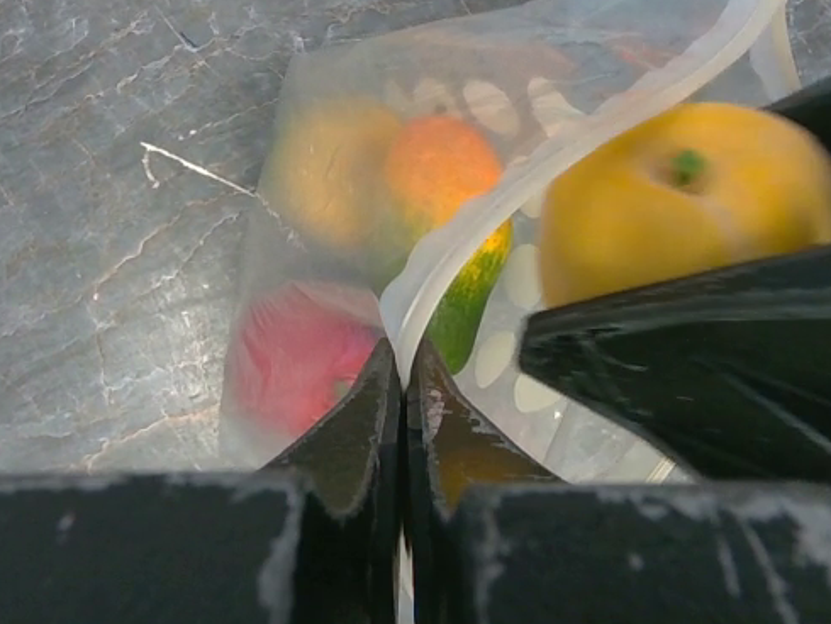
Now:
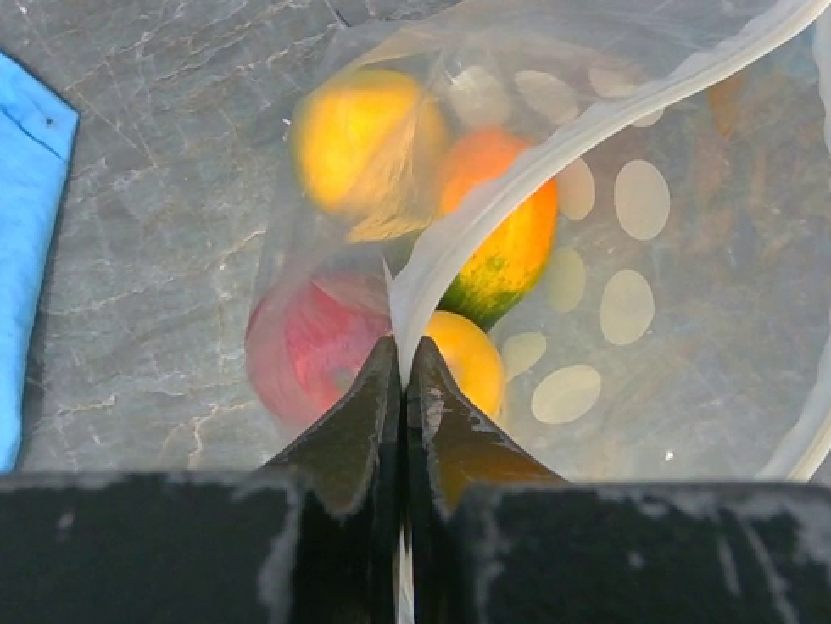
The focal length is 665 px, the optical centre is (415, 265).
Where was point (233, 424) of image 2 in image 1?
[127, 457]
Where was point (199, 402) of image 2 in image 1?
[88, 439]
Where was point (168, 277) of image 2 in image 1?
[39, 315]
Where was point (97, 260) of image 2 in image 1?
out of view
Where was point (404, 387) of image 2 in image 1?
on the gripper
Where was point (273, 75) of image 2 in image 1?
[125, 100]
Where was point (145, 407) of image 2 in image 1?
[29, 454]
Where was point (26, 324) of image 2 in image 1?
out of view
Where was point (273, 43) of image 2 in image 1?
[121, 69]
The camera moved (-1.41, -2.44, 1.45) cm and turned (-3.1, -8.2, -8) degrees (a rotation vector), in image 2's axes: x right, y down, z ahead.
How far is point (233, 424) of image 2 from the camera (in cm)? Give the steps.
Match in image 1: (127, 457)
Lens distortion: small
Corrected for the turn = (127, 457) rotated by (3.1, 8.2, 8) degrees = (217, 377)
Shift in y = 377 - 424 = -47 px
Pixels from centre = 377 - 265 = 112 px
Depth = (focal length * move down - pixels from centre * move ahead) / shift = (665 * (-2.44) - 112 * 1.45) / (-47) = (-1622.6 - 162.4) / (-47) = -1785 / (-47) = 38.0 cm
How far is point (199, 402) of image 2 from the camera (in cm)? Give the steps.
Match in image 1: (88, 439)
Lens distortion: small
Corrected for the turn = (88, 439) rotated by (3.1, 8.2, 8) degrees = (185, 355)
Shift in y = 355 - 402 = -47 px
Pixels from centre = 355 - 265 = 90 px
Depth = (focal length * move down - pixels from centre * move ahead) / shift = (665 * (-2.44) - 90 * 1.45) / (-47) = (-1622.6 - 130.5) / (-47) = -1753.1 / (-47) = 37.3 cm
